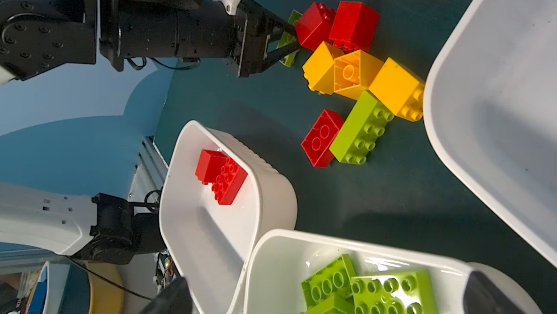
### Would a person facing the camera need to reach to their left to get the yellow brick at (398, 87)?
yes

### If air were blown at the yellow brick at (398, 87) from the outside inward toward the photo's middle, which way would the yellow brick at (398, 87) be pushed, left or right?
left

